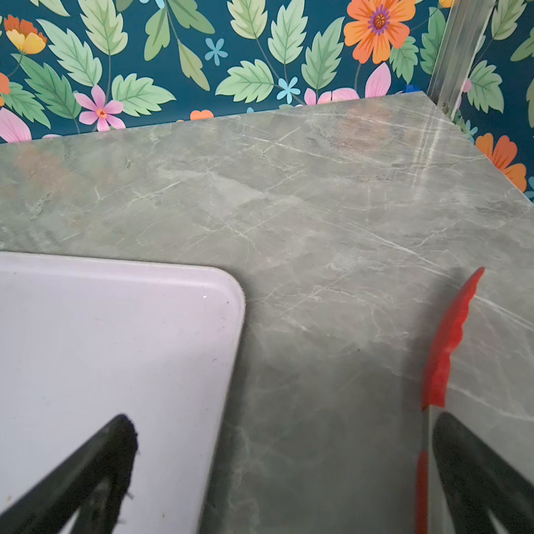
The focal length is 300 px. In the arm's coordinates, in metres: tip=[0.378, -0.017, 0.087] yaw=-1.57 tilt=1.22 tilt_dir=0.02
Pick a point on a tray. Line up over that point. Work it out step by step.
Tray: pixel (18, 346)
Going straight down, the gripper lands at: (288, 474)
Error right in the image: about -0.175 m
Error up in the image: about 0.068 m
Image right, in the arm's axes = (cos(yaw), sin(yaw)) = (cos(-1.57), sin(-1.57)) = (0.001, -1.000)
Image up, in the arm's axes = (-sin(yaw), cos(yaw)) = (1.000, 0.001)
Move = error right * image right + error up * image up = -0.175 * (0.001, -1.000) + 0.068 * (1.000, 0.001) = (0.068, 0.175) m
Target = tip + move = (0.378, -0.017) + (0.068, 0.175) = (0.446, 0.158) m
Length of the move = sqrt(0.068^2 + 0.175^2) = 0.188 m
Lined up to begin with (within 0.02 m)? 0.188 >= 0.02, so no
